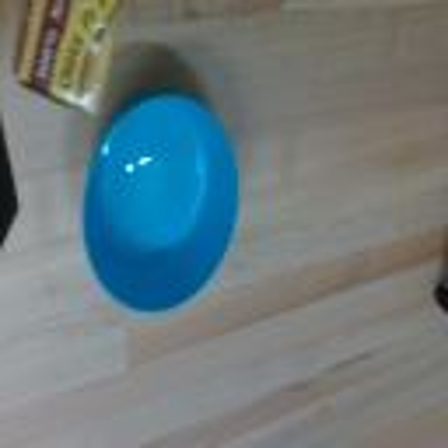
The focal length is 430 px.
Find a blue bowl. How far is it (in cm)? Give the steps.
Location: (162, 201)
Edge pixels: (85, 203), (236, 203)
Apparent size = 236 - 85 = 151 px
Physical size: about 13.7 cm
Distance = focal length * physical size / apparent size = 430 * 13.7 / 151 = 39.0 cm
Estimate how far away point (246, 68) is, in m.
0.400
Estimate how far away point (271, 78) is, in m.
0.408
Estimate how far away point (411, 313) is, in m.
0.575
